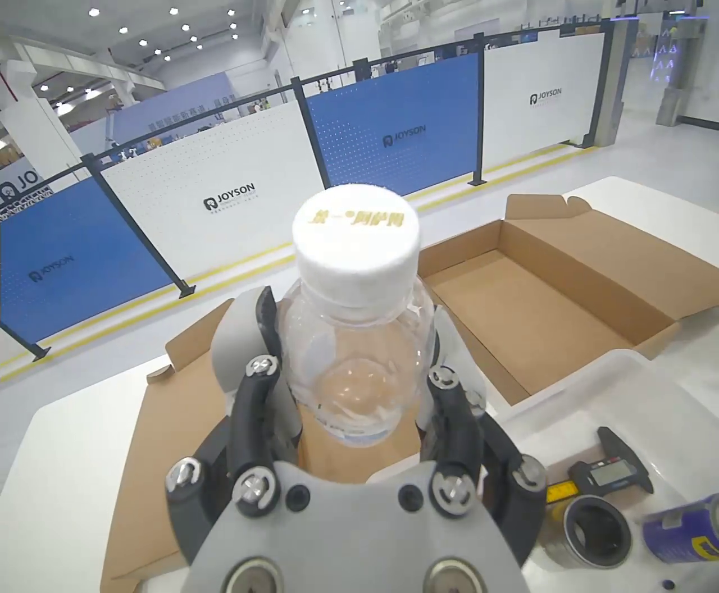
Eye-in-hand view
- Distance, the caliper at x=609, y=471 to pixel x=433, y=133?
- Around 266cm.
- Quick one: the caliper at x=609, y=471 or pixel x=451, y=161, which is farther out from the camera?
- Pixel x=451, y=161.
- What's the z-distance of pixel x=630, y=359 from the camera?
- Maybe 24cm.
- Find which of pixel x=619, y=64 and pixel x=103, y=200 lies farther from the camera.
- Pixel x=619, y=64 is deeper.
